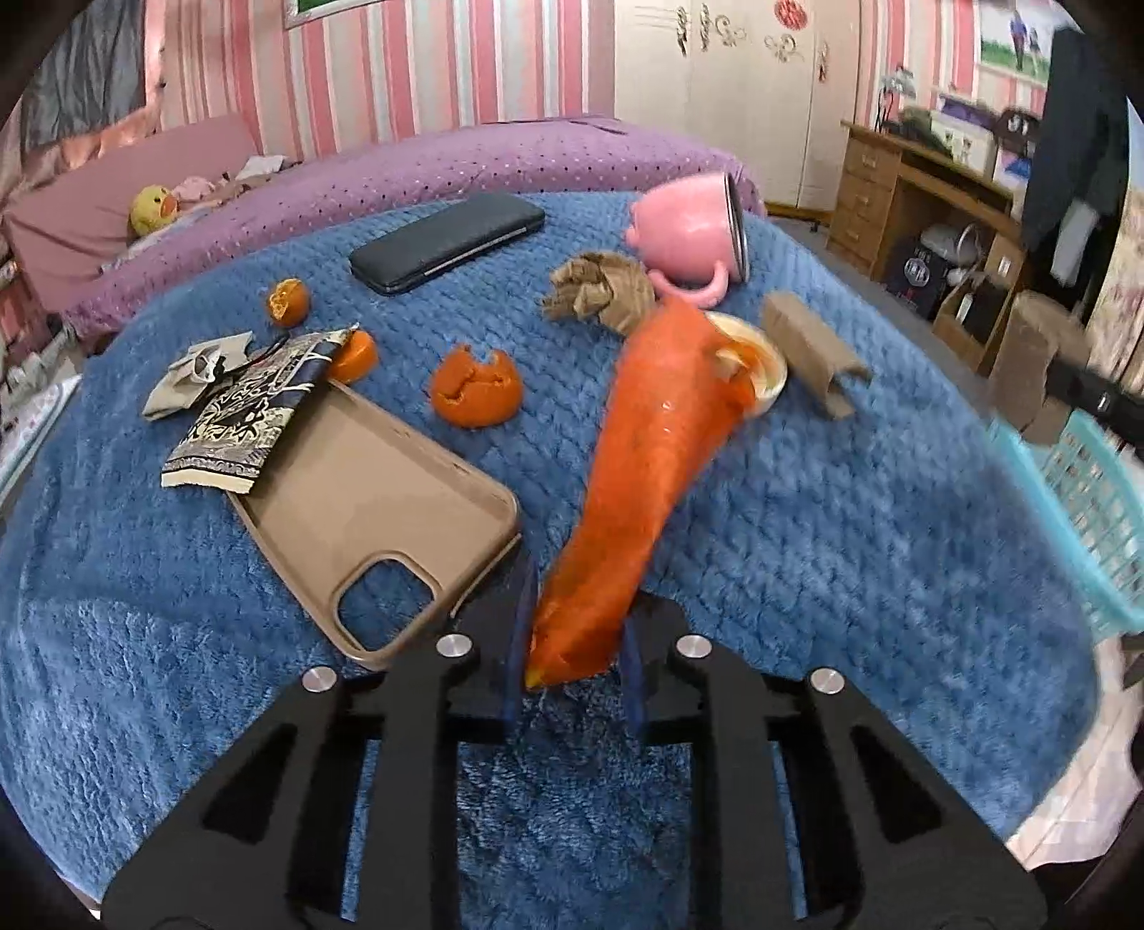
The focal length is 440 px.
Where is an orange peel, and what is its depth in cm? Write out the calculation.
Pixel: (476, 387)
Opposite edges: (470, 428), (480, 361)
Size in the image = √((480 − 470)² + (428 − 361)²) = 68 px
Physical size ≈ 2.6 cm
Distance = focal length × physical size / size in the image = 440 × 2.6 / 68 = 16.8 cm
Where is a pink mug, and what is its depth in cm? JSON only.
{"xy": [691, 233], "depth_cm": 23.6}
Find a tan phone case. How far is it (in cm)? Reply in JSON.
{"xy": [387, 516], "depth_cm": 14.8}
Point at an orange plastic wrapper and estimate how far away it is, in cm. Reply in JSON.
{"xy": [648, 473], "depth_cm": 10.9}
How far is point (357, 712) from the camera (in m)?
0.061
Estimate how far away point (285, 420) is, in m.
0.161
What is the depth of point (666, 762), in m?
0.092
